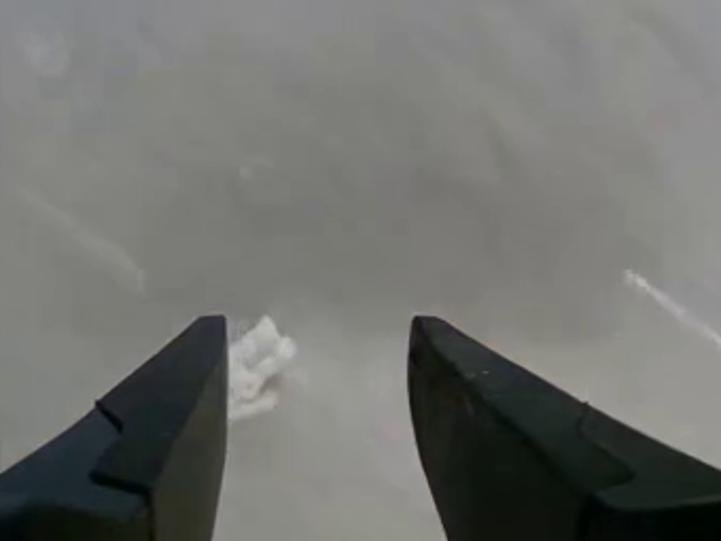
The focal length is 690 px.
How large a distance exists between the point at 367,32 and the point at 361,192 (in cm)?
3.4

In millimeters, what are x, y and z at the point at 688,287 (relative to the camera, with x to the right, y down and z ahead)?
(70, 3, 160)

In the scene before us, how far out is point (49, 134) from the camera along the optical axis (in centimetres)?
15.3

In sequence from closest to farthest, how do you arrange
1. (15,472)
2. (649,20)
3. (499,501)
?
(15,472), (499,501), (649,20)

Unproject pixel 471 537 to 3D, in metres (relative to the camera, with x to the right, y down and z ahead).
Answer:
(0.013, 0.033, 0.089)

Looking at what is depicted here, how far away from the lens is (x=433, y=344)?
9.8cm

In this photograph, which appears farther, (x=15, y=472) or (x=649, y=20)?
(x=649, y=20)

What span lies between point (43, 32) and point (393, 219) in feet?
0.297

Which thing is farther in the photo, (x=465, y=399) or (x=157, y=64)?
(x=157, y=64)

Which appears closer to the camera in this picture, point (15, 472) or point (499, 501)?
point (15, 472)

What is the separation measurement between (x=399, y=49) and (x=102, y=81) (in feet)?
0.220

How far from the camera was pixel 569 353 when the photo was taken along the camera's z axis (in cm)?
16.3

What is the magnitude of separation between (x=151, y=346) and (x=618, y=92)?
118 mm

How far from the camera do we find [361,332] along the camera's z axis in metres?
0.162

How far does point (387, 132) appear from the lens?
0.153m

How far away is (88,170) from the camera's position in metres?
0.154

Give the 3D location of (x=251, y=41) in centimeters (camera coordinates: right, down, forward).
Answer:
(-2.4, -5.1, 15.0)

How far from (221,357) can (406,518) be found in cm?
9.8

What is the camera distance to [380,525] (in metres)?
0.171

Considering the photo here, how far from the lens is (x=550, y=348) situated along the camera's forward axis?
163 mm

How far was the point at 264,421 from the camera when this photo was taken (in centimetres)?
16.6

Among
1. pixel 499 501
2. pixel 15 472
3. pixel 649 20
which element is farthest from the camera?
pixel 649 20

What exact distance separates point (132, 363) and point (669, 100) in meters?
0.133
